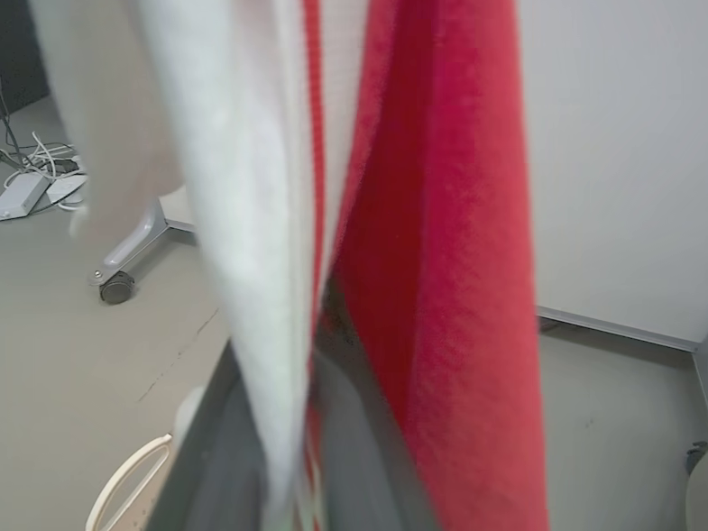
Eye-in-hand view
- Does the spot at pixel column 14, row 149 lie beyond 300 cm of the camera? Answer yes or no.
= No
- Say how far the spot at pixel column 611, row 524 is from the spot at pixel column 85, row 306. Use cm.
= 87.0
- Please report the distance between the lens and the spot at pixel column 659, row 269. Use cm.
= 59.8
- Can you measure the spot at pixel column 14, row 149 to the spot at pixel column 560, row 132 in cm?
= 151.6
